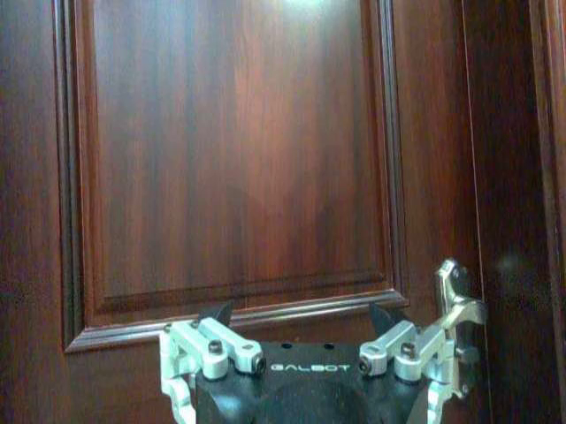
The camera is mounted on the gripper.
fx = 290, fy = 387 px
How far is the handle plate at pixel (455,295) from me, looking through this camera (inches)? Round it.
about 16 inches

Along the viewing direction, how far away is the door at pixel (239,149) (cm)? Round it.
about 38 centimeters

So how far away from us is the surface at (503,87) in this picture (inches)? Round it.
about 14 inches

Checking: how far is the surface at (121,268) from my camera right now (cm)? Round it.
about 35 centimeters

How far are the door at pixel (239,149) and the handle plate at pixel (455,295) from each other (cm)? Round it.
about 33 centimeters

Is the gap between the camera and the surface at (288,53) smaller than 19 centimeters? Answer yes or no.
no

